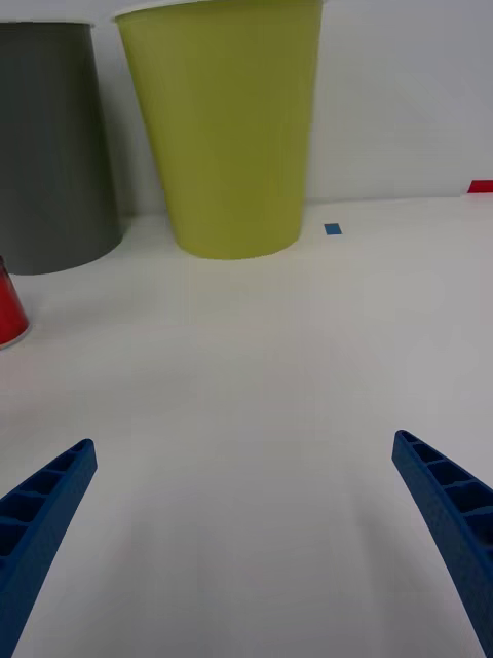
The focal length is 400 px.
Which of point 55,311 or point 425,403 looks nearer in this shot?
point 425,403

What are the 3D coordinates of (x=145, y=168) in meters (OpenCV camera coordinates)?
(-0.142, -0.230, 0.570)

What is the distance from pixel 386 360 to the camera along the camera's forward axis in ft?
0.973

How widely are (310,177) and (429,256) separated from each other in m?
0.232

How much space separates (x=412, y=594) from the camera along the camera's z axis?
0.170 m

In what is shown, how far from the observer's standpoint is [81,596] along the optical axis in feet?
0.581

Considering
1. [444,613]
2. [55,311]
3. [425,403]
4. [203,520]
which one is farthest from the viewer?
[55,311]

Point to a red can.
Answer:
(9, 305)

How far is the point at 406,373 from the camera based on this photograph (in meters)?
0.283

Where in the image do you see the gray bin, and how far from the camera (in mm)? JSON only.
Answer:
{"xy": [50, 144], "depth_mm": 396}

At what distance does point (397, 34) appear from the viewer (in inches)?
19.14

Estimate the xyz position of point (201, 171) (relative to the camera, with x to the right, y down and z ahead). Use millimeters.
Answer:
(-43, -157, 398)

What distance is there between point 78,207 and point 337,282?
0.961 ft

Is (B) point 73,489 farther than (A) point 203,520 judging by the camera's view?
No

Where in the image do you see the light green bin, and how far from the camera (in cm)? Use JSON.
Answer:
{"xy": [228, 124], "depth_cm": 36.8}

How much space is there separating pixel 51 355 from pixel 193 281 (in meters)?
0.156

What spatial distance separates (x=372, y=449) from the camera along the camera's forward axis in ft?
0.761

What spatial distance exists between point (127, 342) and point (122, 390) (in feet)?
0.193

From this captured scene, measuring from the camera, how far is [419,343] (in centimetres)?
31.0

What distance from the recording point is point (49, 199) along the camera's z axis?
42.0 centimetres
